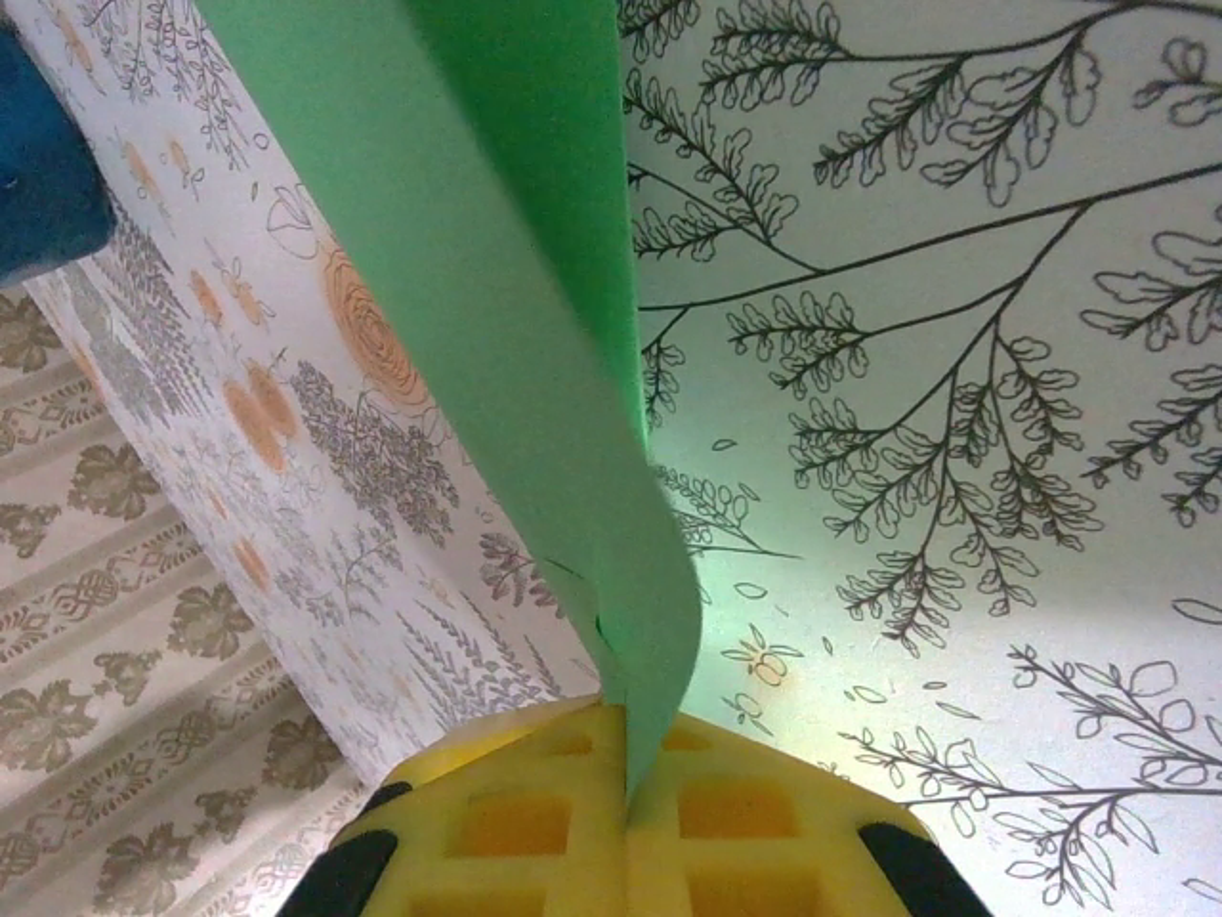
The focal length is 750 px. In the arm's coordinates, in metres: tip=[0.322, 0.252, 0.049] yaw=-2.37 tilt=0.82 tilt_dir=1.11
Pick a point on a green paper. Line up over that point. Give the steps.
Green paper: at (451, 134)
Spot straight below the gripper: (794, 583)
Offset right in the picture ≈ -0.059 m
Offset up in the picture ≈ 0.056 m
Picture right, in the arm's axes = (cos(yaw), sin(yaw)) = (cos(-2.37), sin(-2.37)) = (-0.717, -0.697)
Picture up, in the arm's axes = (-sin(yaw), cos(yaw)) = (0.697, -0.717)
Move = offset right × picture right + offset up × picture up = -0.059 × (-0.717, -0.697) + 0.056 × (0.697, -0.717) = (0.081, 0.001) m
New position = tip + move = (0.322, 0.252) + (0.081, 0.001) = (0.403, 0.253) m
Distance to move = √(0.081² + 0.001²) = 0.081 m
Already lined up (within 0.02 m)? 0.081 ≥ 0.02, so no
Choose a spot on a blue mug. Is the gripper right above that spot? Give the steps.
Blue mug: at (58, 220)
Spot straight below the gripper: (794, 583)
Offset right in the picture ≈ -0.283 m
Offset up in the picture ≈ -0.010 m (as if seen from straight overhead; perspective puts the point's pixel above the landing spot)
Picture right, in the arm's axes = (cos(yaw), sin(yaw)) = (cos(-2.37), sin(-2.37)) = (-0.717, -0.697)
Picture up, in the arm's axes = (-sin(yaw), cos(yaw)) = (0.697, -0.717)
Move = offset right × picture right + offset up × picture up = -0.283 × (-0.717, -0.697) + (-0.010) × (0.697, -0.717) = (0.196, 0.204) m
New position = tip + move = (0.322, 0.252) + (0.196, 0.204) = (0.518, 0.456) m
Distance to move = √(0.196² + 0.204²) = 0.283 m
Lined up (within 0.02 m)? 0.283 ≥ 0.02, so no
